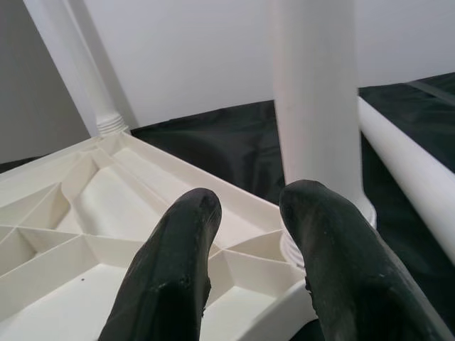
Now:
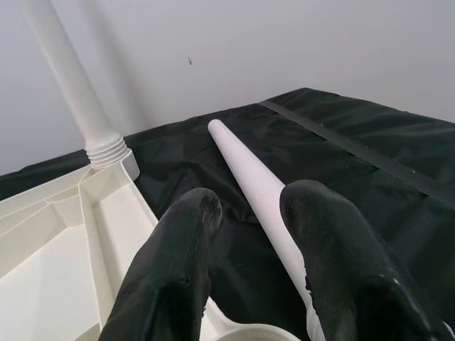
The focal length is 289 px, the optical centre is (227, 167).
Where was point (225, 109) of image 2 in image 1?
[365, 86]
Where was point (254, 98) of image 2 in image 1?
[401, 75]
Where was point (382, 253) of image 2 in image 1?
on the gripper
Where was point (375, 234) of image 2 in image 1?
on the gripper
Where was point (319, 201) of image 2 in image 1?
on the gripper
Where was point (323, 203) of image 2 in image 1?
on the gripper
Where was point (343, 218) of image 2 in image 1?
on the gripper
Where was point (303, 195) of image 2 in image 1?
on the gripper
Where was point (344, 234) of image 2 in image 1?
on the gripper
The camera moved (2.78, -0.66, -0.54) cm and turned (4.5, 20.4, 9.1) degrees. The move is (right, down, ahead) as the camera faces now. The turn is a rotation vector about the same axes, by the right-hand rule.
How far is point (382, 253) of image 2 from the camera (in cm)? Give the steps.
Same point in image 1: it moves with the camera, so can't triangulate
Depth by eye: about 6.2 cm
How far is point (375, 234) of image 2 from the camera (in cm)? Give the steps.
Same point in image 1: it moves with the camera, so can't triangulate
Depth by eye: about 6.8 cm
